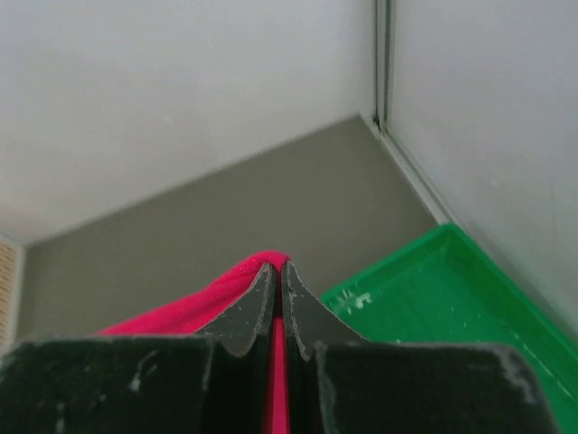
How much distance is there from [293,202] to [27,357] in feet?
2.208

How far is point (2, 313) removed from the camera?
676mm

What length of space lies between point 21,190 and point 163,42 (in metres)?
0.408

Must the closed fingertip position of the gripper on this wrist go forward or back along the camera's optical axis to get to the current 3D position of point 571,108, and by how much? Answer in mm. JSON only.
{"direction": "forward", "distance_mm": 198}

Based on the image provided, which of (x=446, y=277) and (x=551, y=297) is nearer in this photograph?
(x=551, y=297)

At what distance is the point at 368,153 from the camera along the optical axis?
0.731m

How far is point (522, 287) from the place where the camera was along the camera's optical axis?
53.9 centimetres

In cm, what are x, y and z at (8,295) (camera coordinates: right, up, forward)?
(-56.6, -15.2, 70.6)

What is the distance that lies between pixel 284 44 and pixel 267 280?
1.953 feet

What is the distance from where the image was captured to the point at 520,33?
14.61 inches

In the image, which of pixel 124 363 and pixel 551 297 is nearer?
pixel 124 363

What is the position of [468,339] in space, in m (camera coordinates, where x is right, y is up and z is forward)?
(0.261, -0.174, 0.510)

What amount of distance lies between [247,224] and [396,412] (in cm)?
67.3

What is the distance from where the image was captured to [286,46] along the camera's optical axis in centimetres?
61.9

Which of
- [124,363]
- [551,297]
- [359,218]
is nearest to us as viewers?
[124,363]

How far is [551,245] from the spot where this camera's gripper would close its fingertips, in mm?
450

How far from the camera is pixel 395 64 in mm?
670

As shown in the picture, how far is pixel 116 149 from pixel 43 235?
0.300 meters

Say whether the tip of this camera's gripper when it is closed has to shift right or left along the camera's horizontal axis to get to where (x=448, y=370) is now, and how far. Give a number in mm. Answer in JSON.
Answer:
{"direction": "right", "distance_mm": 18}

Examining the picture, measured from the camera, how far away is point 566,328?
1.556ft

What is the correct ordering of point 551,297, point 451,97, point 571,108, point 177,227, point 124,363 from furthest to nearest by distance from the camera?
point 177,227 > point 451,97 > point 551,297 > point 571,108 > point 124,363

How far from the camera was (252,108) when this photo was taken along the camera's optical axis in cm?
69.6

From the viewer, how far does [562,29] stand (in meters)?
0.326

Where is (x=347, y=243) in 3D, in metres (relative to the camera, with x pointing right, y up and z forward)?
(0.104, -0.042, 0.634)

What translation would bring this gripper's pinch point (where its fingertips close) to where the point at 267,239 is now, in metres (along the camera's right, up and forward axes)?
(-0.036, -0.016, 0.521)

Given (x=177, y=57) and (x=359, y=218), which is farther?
(x=359, y=218)

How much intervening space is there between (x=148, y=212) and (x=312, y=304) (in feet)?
2.420
